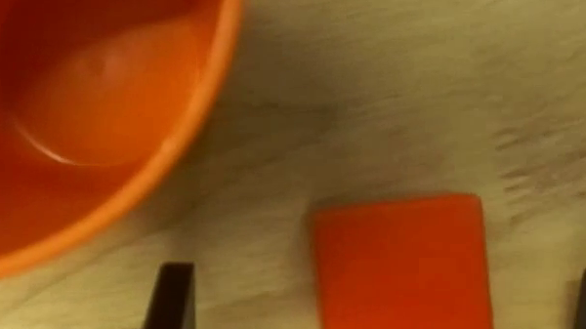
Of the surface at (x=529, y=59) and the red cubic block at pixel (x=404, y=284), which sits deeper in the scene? The surface at (x=529, y=59).
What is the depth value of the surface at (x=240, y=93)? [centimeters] 16.7 cm from the camera.
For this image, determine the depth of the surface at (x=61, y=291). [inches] 6.5 in from the camera.
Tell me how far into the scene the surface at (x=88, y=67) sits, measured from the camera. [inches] That's 6.4 in.
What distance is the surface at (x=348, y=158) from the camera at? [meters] Looks like 0.167 m.
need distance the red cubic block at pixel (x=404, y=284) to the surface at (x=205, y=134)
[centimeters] I get 5.8 cm.
